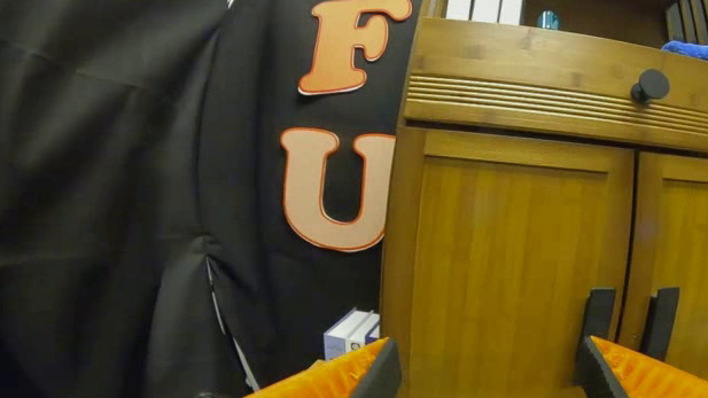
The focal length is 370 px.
Which is at less depth: the spot at (309, 218) or the spot at (549, 276)? Tell me briefly. Looks like the spot at (549, 276).
Which one is deeper in the image, the spot at (612, 22) or the shoe cabinet at (588, 205)? Tell me briefly. I think the spot at (612, 22).
Is it more than 16 centimeters from the camera to the round dark knob at (650, 86)? Answer yes or no. Yes
i need the depth for the spot at (687, 310)
Tell me briefly. Somewhere near 30.2 centimeters.
How much distance lies between the shoe cabinet at (588, 205) and the spot at (687, 310), point to point? Tell me briefly. Approximately 22.5 centimeters.
What depth would a depth sensor at the camera report for the spot at (428, 233)? Tell me briefly. Estimated at 39.6 centimeters.
Now find how far the round dark knob at (650, 86) is from the spot at (325, 150). Tell me briefly. Estimated: 71.8 centimeters.
distance camera the spot at (623, 34)
Tell me briefly. It's roughly 62.9 centimeters from the lens.
